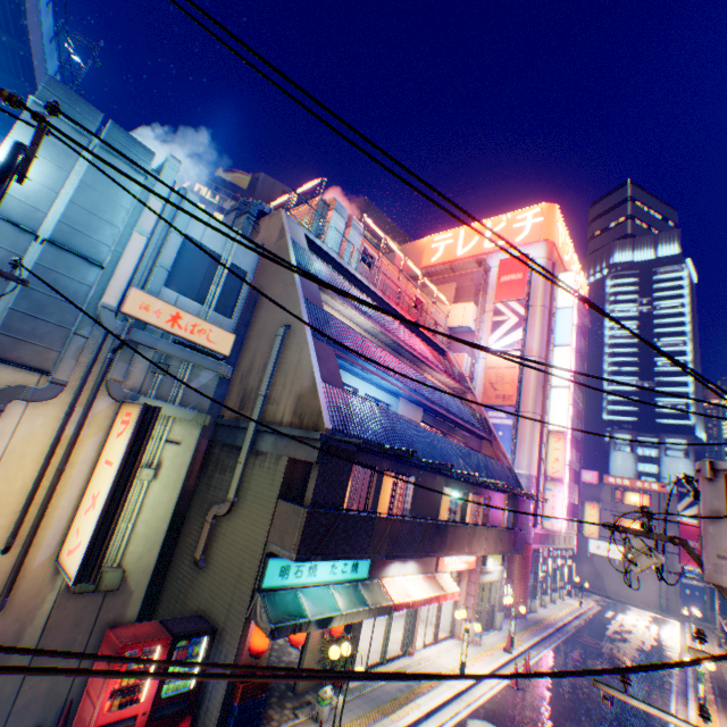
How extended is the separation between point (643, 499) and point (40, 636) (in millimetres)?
52058

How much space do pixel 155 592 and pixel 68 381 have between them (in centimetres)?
765

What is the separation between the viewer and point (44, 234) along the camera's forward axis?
7590 mm

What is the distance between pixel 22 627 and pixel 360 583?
8346 millimetres

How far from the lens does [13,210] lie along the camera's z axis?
6891 millimetres

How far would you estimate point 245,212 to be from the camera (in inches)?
648

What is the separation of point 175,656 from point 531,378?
26741 mm

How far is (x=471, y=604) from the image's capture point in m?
17.9

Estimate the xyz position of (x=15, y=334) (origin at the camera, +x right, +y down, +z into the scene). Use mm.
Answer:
(-6581, -548, 6871)

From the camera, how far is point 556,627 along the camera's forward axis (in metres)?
23.2

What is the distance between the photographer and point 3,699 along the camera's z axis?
6.95 metres

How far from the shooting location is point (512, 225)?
33.9m

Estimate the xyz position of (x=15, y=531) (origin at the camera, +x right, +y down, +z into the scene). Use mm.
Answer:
(-6693, 3221, 6988)

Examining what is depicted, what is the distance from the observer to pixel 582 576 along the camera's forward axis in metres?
41.7

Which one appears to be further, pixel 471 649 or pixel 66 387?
pixel 471 649

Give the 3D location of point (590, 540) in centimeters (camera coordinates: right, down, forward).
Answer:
(2632, 2052, 4222)

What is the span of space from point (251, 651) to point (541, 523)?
75.4 feet

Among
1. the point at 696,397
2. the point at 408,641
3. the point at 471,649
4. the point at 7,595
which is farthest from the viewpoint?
the point at 696,397

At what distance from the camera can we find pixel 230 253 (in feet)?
35.3

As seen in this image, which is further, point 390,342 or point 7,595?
point 390,342

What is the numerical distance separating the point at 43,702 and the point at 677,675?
28.9 meters

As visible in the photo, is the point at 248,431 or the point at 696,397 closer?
the point at 248,431

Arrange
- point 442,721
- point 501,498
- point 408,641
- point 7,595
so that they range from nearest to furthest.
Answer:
1. point 7,595
2. point 442,721
3. point 408,641
4. point 501,498
